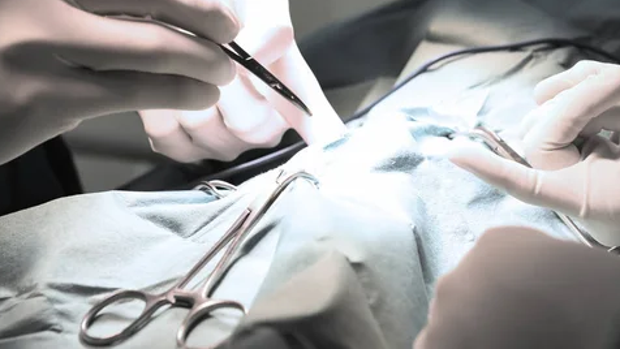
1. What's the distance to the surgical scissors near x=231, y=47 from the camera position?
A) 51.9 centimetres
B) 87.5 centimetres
A
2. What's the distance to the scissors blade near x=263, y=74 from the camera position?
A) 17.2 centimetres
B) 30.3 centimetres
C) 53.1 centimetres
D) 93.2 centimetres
C
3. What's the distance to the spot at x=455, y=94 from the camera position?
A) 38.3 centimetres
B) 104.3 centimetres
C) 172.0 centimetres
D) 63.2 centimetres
D
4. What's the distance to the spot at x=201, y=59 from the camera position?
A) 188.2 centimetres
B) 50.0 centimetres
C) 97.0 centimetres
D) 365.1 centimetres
B
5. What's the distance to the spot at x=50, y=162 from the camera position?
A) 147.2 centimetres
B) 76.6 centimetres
B
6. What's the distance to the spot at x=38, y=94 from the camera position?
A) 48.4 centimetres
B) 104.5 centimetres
A
